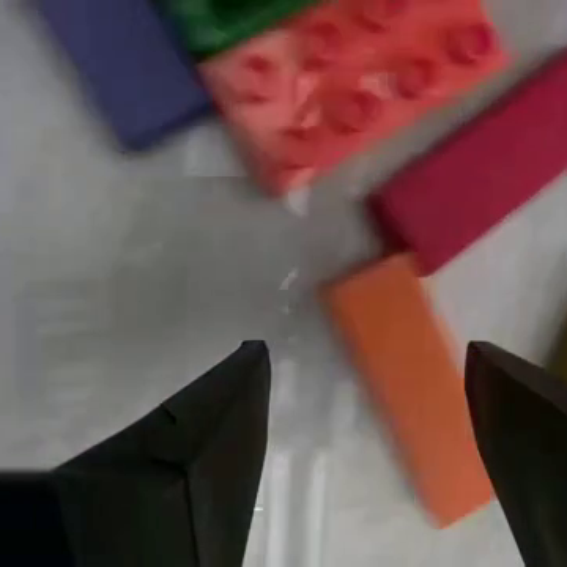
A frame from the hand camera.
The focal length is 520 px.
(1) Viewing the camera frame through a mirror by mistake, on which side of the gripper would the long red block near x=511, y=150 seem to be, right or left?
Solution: left
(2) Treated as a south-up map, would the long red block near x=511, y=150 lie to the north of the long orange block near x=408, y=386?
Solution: no
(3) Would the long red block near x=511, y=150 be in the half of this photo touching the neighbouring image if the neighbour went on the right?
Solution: yes
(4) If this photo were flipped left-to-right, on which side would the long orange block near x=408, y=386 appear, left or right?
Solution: left
